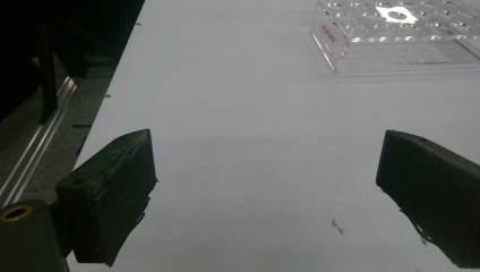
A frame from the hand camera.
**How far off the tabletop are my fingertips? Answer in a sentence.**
I'd estimate 4.0 centimeters.

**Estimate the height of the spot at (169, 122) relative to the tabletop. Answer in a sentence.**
It's 0.0 centimeters up.

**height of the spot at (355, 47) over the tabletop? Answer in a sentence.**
It's 1.8 centimeters up.

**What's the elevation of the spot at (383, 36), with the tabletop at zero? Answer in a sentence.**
It's 3.2 centimeters up.

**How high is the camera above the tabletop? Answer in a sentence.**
The camera is at 13.1 centimeters.

